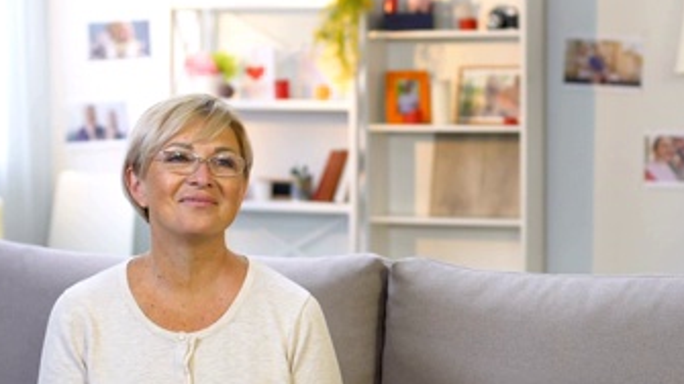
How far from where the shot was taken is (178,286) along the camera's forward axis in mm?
2738

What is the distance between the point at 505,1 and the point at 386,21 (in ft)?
1.46

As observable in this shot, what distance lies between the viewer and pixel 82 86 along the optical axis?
7.32m

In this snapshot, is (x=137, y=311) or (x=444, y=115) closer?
(x=137, y=311)

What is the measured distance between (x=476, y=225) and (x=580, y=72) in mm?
689

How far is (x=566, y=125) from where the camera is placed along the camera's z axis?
6.61 m

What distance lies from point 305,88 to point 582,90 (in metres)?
1.08

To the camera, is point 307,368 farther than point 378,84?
No

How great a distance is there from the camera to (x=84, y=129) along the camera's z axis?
24.0 feet

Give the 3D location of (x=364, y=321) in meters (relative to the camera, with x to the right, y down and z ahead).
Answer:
(0.04, 0.23, 3.08)

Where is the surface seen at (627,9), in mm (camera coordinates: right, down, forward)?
(1054, -674, 6503)

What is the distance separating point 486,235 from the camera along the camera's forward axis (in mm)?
6699

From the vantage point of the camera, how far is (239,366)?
2.67 m

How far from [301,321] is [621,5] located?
4061 mm

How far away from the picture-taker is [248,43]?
697cm

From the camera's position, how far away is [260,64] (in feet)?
22.6

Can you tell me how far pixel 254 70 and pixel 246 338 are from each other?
4.26m

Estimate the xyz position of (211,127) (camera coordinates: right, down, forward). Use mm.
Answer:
(-199, -98, 2698)

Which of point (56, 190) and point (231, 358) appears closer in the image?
point (231, 358)

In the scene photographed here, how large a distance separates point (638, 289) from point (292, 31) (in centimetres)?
406

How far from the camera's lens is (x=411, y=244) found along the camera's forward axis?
6.84m
